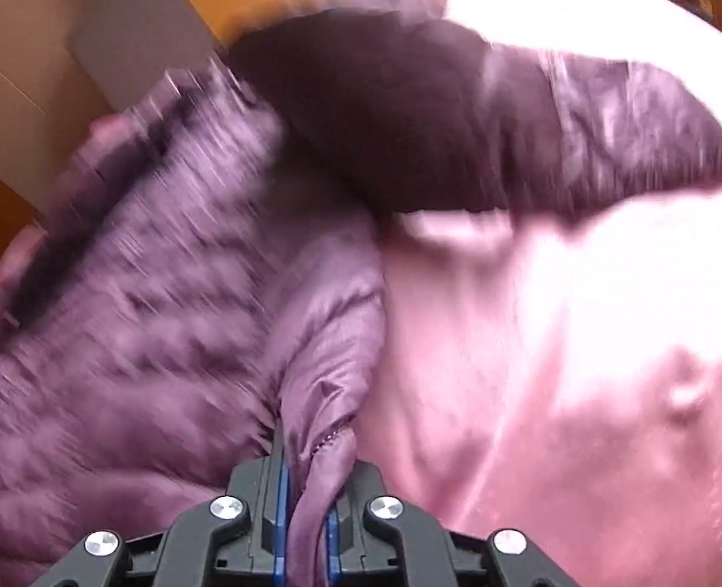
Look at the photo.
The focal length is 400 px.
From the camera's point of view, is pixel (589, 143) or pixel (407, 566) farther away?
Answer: pixel (589, 143)
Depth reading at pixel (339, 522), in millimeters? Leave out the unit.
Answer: 79
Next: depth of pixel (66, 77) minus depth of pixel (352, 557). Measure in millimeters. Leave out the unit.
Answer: 987
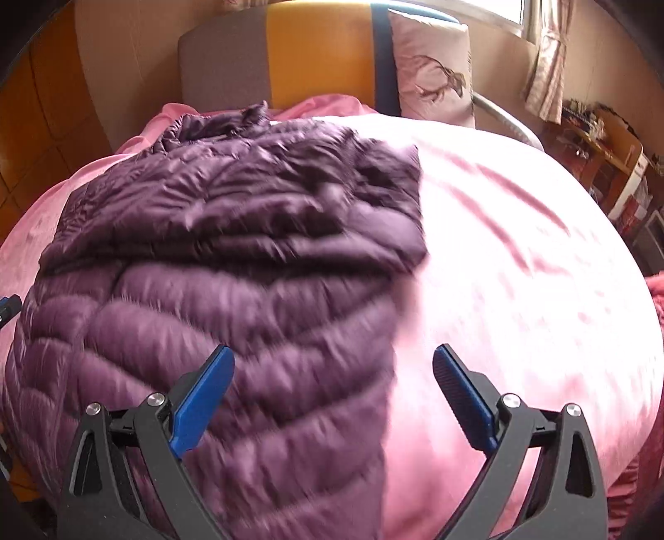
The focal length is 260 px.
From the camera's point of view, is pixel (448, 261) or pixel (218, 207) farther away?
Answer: pixel (448, 261)
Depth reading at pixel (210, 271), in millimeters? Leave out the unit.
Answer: 170
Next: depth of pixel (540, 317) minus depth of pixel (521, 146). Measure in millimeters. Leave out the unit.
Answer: -180
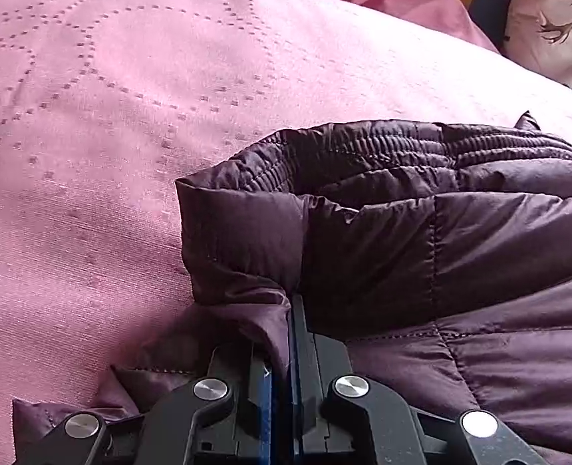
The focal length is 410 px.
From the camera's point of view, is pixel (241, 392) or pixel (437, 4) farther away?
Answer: pixel (437, 4)
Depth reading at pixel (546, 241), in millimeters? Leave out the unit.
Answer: 133
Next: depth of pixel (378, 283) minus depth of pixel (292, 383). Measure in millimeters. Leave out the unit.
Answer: 41
